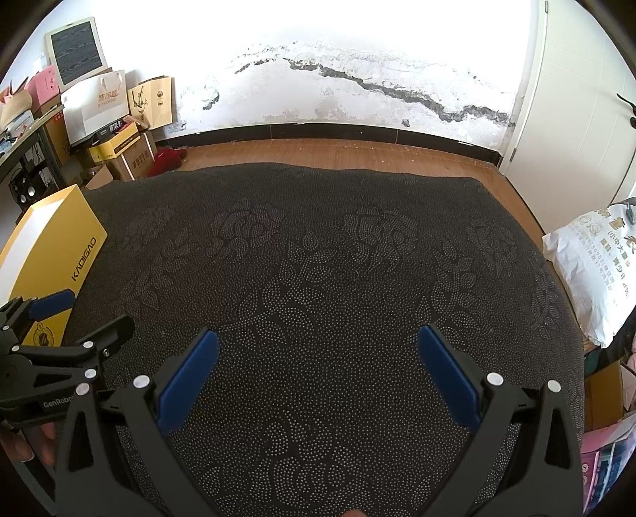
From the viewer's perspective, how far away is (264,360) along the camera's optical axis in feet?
0.612

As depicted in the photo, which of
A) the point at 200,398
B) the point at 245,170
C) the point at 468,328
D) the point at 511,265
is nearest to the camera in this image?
the point at 200,398

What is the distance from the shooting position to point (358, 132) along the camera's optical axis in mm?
1347

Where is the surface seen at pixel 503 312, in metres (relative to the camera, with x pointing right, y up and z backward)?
(0.201, -0.057, -0.208)

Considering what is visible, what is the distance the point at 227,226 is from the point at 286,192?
0.095 m

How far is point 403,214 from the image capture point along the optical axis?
0.297 m

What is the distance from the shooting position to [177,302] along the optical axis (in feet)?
0.713

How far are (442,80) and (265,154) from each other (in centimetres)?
116.1

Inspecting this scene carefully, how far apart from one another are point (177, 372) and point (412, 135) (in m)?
1.627

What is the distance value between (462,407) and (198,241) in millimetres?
293

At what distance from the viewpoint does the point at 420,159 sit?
127.8 cm

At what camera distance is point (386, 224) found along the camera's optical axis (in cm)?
28.6

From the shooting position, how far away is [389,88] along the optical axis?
1110 millimetres

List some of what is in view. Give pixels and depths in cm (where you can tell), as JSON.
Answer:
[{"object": "white door", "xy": [576, 100]}, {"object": "white printed sack", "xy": [592, 271]}, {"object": "wooden floor", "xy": [338, 155], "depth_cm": 126.4}]

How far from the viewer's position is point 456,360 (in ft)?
0.240

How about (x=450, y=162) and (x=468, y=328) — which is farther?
(x=450, y=162)

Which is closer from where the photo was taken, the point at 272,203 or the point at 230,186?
the point at 272,203

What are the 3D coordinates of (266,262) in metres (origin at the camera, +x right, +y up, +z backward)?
(-0.057, -0.002, -0.250)
